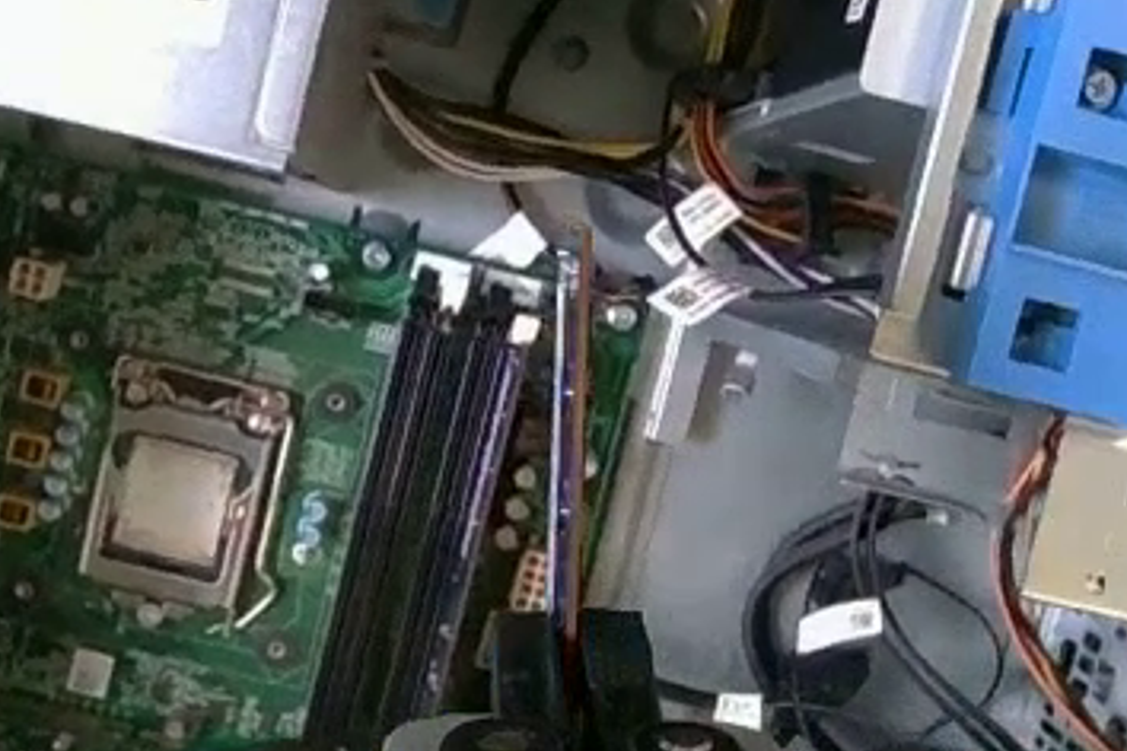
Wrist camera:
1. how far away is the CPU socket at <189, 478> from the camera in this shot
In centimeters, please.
35.9 cm
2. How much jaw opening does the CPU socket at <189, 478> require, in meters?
0.050 m
